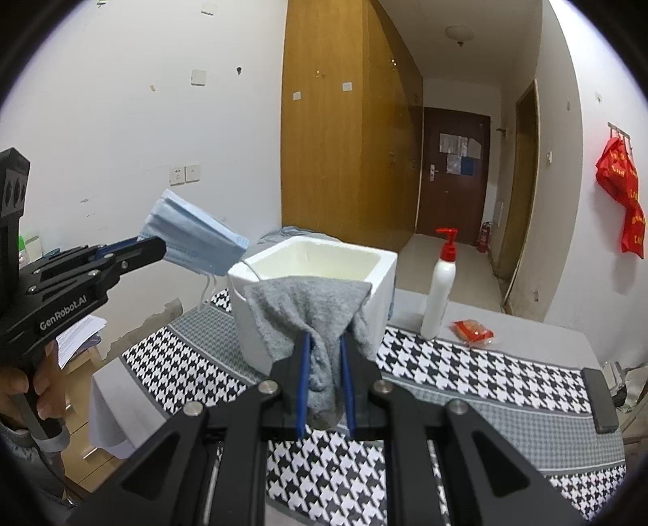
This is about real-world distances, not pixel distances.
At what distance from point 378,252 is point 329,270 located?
0.270ft

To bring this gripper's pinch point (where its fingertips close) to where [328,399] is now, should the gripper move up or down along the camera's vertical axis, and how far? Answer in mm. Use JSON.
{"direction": "down", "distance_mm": 23}

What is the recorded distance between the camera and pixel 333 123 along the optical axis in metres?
1.296

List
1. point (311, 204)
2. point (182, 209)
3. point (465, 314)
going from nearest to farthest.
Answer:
point (182, 209)
point (465, 314)
point (311, 204)

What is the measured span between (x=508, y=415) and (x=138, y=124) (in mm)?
1422

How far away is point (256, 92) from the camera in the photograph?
117.3 cm

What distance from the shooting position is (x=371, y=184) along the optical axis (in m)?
1.570

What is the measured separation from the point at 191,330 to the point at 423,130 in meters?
3.896

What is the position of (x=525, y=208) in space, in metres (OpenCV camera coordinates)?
(2.113, -0.708, 1.901)

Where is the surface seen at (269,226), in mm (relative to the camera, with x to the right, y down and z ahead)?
(-382, -336, 1664)

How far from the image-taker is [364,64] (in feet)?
3.475

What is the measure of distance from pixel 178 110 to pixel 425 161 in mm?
3410

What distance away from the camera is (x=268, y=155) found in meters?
1.453

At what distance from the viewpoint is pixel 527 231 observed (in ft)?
4.890

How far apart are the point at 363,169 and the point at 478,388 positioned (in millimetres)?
1357

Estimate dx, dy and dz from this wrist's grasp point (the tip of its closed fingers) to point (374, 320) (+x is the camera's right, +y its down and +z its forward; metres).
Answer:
(0.057, 0.016, 0.153)

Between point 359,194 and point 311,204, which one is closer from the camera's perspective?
point 359,194

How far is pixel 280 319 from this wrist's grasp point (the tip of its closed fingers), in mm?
28

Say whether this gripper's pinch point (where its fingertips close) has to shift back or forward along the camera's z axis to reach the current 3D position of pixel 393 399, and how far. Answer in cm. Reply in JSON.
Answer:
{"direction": "back", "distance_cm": 6.2}

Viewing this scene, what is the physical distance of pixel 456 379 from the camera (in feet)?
1.064

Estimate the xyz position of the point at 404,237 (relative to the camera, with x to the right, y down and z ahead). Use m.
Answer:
(1.034, -0.486, 3.062)

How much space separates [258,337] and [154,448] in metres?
0.266

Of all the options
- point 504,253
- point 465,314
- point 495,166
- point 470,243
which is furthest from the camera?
point 470,243

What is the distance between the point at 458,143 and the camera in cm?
288.0

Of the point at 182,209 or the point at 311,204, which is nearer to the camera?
the point at 182,209

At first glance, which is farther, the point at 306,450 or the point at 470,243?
the point at 470,243

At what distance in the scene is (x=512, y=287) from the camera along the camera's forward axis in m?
1.704
